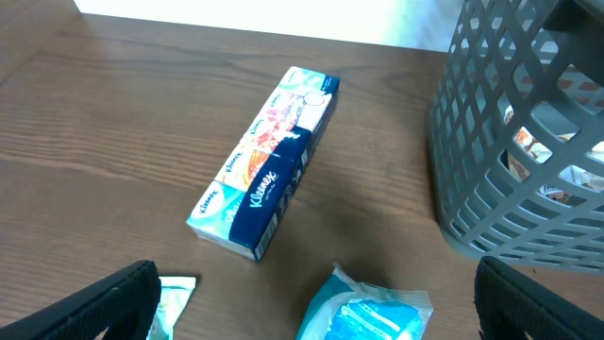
Please estimate the fingertips' distance from the tissue box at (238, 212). A rough figure will do. Answer in a sentence. -> It measures 9 in.
Before grasping the packet at (357, 311), what lateral and vertical alignment move is needed? A rough figure will do. Reply in plain English. -> 2 in to the right and 5 in down, then it's aligned.
What distance along the pointing axis separates the jaws from the packet at (357, 311)? A rough figure will do. Tell me briefly. -> 4 in ahead.
